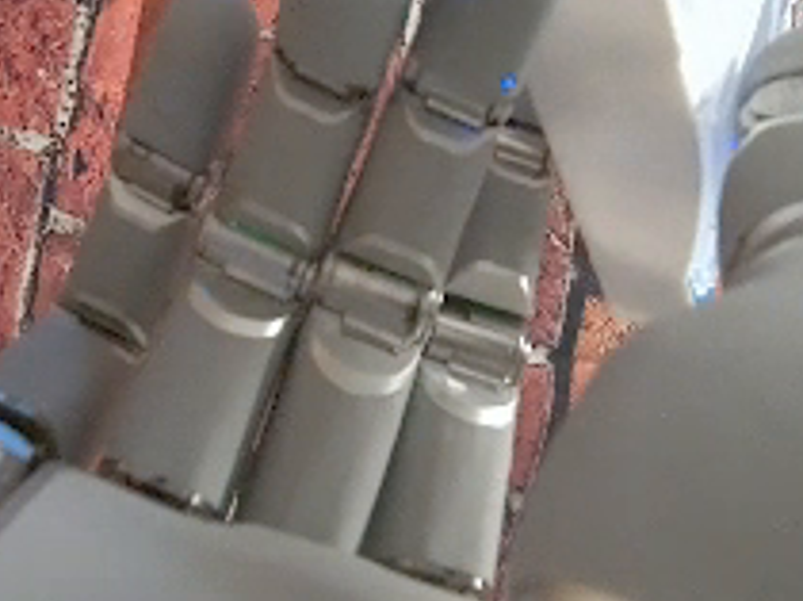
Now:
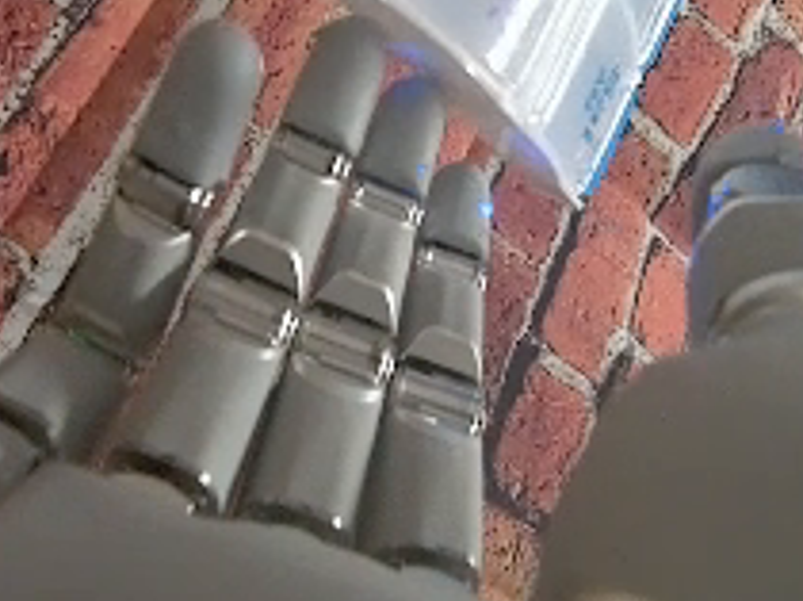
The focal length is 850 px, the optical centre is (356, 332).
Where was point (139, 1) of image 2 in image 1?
out of view
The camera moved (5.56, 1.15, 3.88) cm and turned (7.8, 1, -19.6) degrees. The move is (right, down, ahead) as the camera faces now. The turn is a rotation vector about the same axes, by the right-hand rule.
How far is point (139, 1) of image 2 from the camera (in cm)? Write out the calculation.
In image 1: out of view, so can't triangulate
Depth ≈ 52.2 cm
